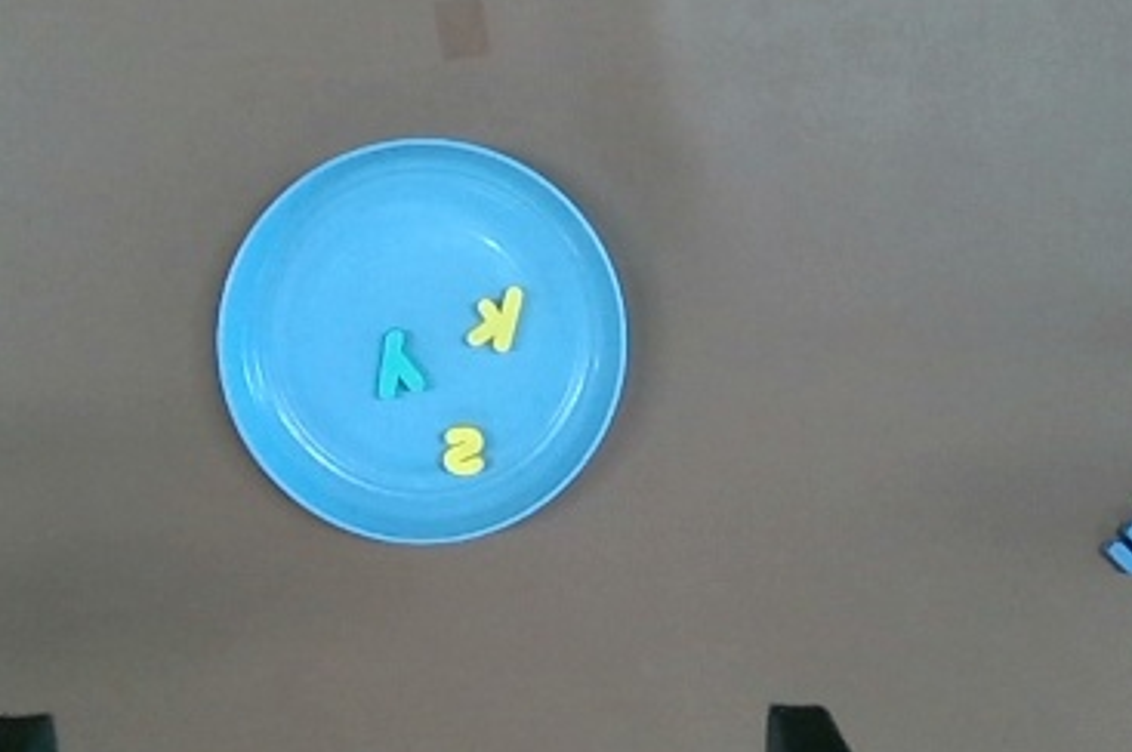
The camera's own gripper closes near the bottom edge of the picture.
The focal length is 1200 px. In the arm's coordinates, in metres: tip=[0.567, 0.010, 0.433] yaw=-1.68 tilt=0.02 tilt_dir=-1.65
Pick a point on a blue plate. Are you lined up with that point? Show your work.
Blue plate: at (417, 399)
Going straight down, the gripper lands at: (458, 330)
Gap right in the image ≈ -0.021 m
Gap up in the image ≈ -0.035 m
Image right, in the arm's axes = (cos(yaw), sin(yaw)) = (cos(-1.68), sin(-1.68)) = (-0.109, -0.994)
Image up, in the arm's axes = (-sin(yaw), cos(yaw)) = (0.994, -0.109)
Move = gap right * image right + gap up * image up = -0.021 * (-0.109, -0.994) + (-0.035) * (0.994, -0.109) = (-0.033, 0.025) m
Target = tip + move = (0.567, 0.010) + (-0.033, 0.025) = (0.534, 0.035) m
Length of the move = sqrt((-0.033)^2 + 0.025^2) = 0.041 m
Lined up (within 0.02 m)? 0.041 >= 0.02, so no
